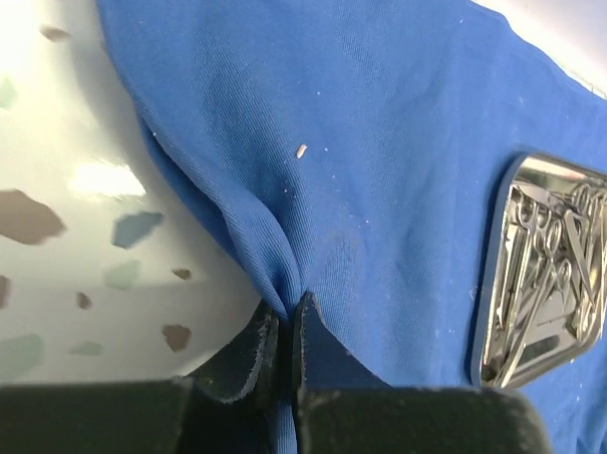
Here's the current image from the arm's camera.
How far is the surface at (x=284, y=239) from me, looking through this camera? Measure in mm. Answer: Estimated at 131 mm.
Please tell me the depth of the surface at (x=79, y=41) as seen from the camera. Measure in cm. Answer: Its depth is about 10.4 cm.
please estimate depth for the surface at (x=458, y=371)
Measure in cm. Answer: The camera is 23.3 cm from the surface at (x=458, y=371).
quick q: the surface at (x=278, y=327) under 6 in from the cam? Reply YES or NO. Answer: YES
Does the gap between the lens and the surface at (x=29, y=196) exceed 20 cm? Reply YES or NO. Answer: NO
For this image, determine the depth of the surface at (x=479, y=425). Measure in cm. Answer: The surface at (x=479, y=425) sits about 3.1 cm away.
